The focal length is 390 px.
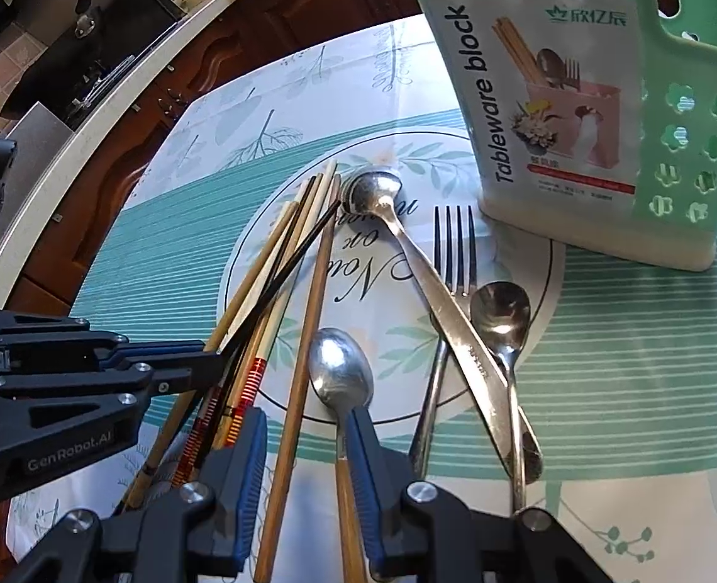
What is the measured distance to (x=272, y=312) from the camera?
0.661 feet

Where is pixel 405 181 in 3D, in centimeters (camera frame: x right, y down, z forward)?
(2.9, -6.5, 22.1)

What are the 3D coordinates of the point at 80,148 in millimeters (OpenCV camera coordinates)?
(-373, -208, 403)

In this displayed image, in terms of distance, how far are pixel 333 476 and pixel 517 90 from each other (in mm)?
163

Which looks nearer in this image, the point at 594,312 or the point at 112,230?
the point at 594,312

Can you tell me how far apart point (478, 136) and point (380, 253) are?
7.9cm

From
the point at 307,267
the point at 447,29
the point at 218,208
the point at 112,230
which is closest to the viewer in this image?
the point at 447,29

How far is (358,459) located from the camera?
9.5 centimetres

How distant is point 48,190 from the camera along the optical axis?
36.4cm

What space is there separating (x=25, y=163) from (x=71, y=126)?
0.14 meters

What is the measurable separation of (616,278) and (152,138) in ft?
2.12

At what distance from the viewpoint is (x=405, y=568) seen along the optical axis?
0.211 ft

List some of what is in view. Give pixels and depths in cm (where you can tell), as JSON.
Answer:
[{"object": "green utensil holder", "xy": [670, 93]}, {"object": "brown chopstick", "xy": [297, 389], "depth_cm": 17.0}, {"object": "fork", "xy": [454, 237], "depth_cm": 18.6}, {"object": "large spoon", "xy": [374, 192], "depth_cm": 21.5}, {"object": "small spoon", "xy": [341, 369], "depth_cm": 16.0}]

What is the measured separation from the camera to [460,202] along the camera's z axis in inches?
7.74

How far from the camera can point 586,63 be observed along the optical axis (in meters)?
0.09

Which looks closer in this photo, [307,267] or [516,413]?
[516,413]

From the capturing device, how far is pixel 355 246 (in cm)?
20.9

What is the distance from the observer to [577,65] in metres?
0.09
